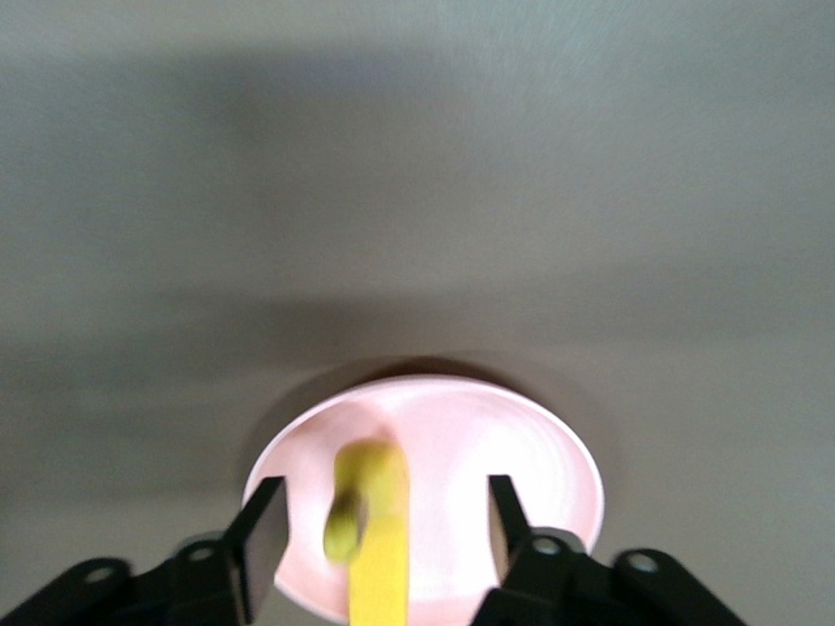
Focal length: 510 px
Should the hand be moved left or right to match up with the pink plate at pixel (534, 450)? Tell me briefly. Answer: Hmm, right.
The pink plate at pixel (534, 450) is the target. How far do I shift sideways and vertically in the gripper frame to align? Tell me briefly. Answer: It's 7.1 cm to the right and 2.3 cm down.
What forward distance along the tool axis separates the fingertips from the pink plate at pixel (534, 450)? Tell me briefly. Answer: It's 9.8 cm.
